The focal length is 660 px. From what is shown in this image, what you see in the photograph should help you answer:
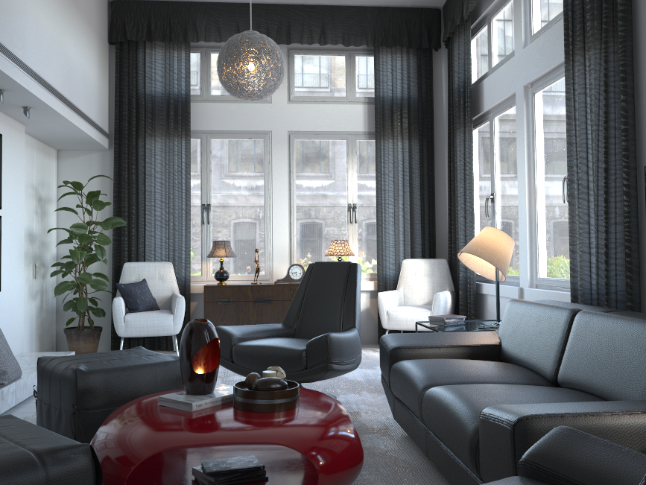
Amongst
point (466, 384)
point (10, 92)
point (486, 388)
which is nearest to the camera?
point (486, 388)

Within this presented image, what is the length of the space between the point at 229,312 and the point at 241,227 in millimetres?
936

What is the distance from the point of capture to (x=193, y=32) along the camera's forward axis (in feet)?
20.4

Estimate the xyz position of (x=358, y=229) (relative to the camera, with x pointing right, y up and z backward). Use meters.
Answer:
(0.35, 0.13, -6.51)

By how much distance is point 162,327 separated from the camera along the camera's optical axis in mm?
5504

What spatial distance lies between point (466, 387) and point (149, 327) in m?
3.62

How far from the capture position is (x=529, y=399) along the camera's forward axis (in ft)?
7.28

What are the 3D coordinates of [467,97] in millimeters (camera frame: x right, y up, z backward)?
(1274, 1274, -5801)

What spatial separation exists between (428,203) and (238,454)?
415 centimetres

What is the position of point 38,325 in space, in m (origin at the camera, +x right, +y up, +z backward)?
(-2.45, -0.72, -5.69)

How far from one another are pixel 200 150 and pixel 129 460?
182 inches

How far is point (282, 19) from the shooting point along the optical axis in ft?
20.7

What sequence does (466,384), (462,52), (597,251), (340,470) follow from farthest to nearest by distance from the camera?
(462,52) → (597,251) → (466,384) → (340,470)

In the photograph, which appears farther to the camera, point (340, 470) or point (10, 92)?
point (10, 92)

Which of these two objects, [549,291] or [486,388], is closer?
[486,388]

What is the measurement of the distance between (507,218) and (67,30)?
3679mm

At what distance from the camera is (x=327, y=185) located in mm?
6491

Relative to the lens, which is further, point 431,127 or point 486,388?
point 431,127

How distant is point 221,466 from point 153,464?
344 mm

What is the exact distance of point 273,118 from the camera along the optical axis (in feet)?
21.1

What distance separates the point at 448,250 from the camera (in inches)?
247

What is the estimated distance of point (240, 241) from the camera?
639 cm

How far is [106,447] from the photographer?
212 centimetres
